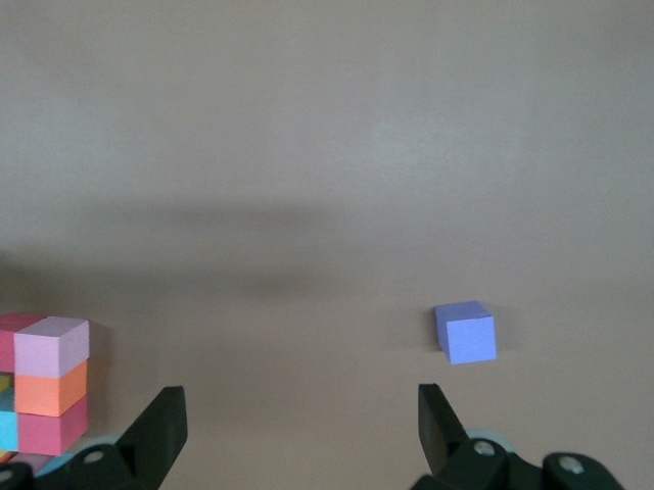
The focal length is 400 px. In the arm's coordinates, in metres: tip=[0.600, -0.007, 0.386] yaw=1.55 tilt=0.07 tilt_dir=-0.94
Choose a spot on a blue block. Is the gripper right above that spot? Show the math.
Blue block: pixel (464, 324)
Where the gripper would land: (333, 245)
Offset right in the image ≈ 0.165 m
Offset up in the image ≈ -0.092 m
Image right, in the arm's axes = (cos(yaw), sin(yaw)) = (cos(1.55), sin(1.55)) = (0.021, 1.000)
Image up, in the arm's axes = (-sin(yaw), cos(yaw)) = (-1.000, 0.021)
Move = offset right × image right + offset up × image up = 0.165 × (0.021, 1.000) + (-0.092) × (-1.000, 0.021) = (0.095, 0.163) m
Target = tip + move = (0.600, -0.007) + (0.095, 0.163) = (0.695, 0.156) m
Distance to move = √(0.095² + 0.163²) = 0.189 m
Lined up (within 0.02 m)? 0.189 ≥ 0.02, so no
